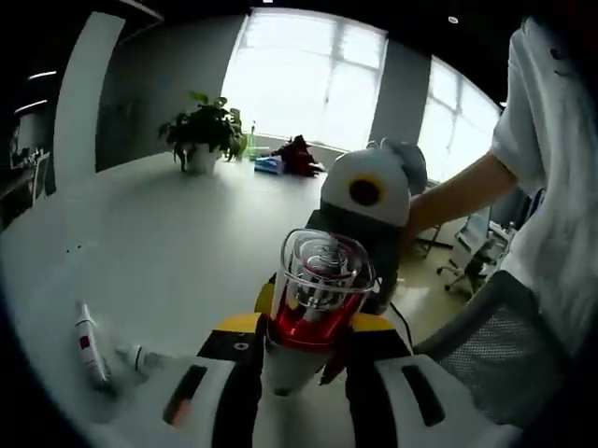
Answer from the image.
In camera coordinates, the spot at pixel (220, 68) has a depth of 1.655 m.
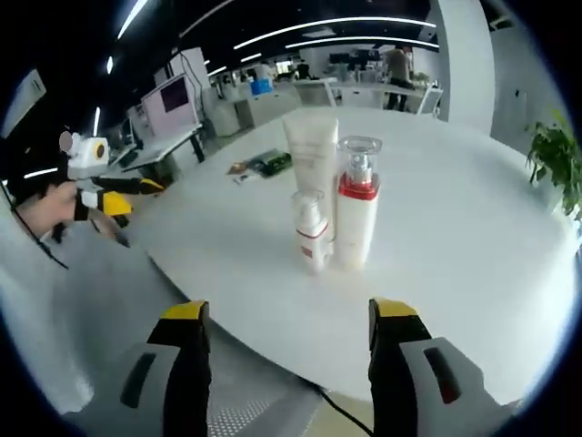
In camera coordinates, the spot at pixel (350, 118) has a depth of 0.771 m.
